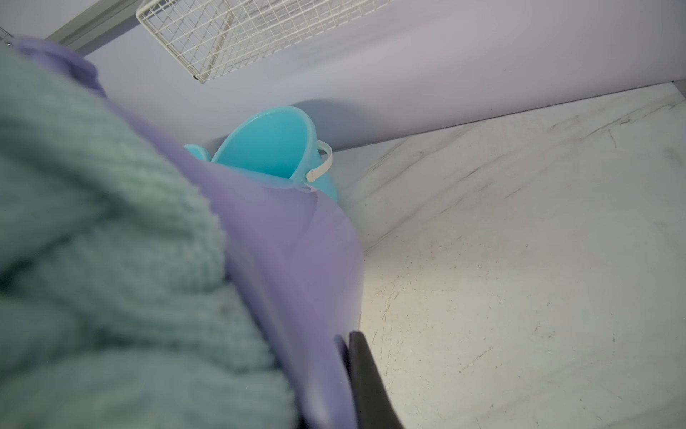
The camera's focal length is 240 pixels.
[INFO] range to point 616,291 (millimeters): 303
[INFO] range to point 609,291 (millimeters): 306
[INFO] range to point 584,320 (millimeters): 303
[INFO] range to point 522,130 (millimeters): 445
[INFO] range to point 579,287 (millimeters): 318
